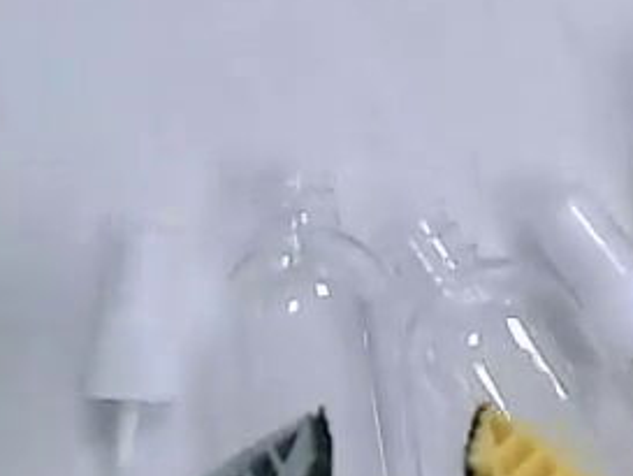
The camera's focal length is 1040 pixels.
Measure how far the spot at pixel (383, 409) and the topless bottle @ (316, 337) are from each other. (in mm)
25mm

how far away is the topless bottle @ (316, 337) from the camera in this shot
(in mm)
264mm

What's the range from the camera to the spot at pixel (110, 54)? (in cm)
28.7cm

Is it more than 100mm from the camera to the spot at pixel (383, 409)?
yes

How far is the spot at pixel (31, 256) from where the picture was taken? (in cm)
28.5cm

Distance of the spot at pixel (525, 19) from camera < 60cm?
yes

